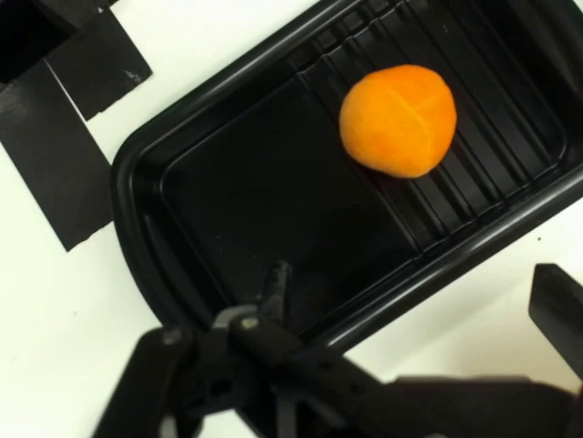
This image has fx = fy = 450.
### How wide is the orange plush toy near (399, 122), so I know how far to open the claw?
Approx. 2.2 inches

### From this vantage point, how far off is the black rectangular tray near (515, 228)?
Approx. 8.6 inches

